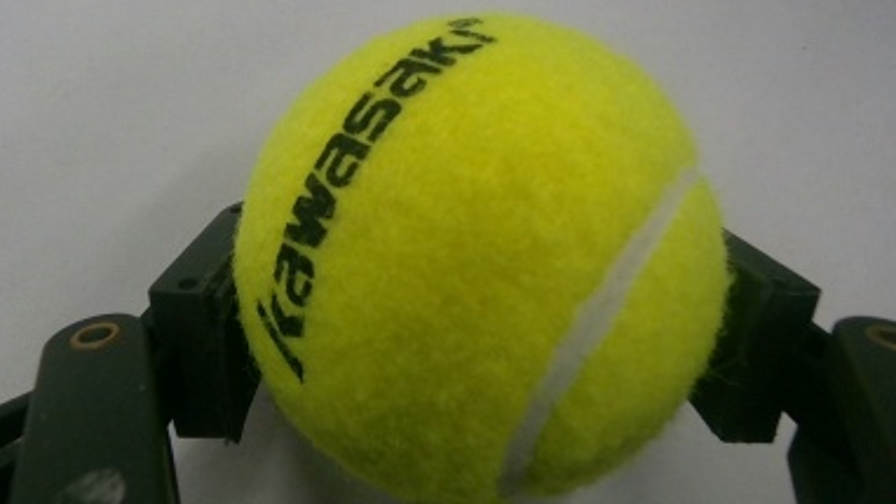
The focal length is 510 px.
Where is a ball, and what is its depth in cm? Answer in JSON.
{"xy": [477, 247], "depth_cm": 3.9}
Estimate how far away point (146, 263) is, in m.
0.106
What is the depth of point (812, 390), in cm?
6.8
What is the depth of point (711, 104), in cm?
13.6
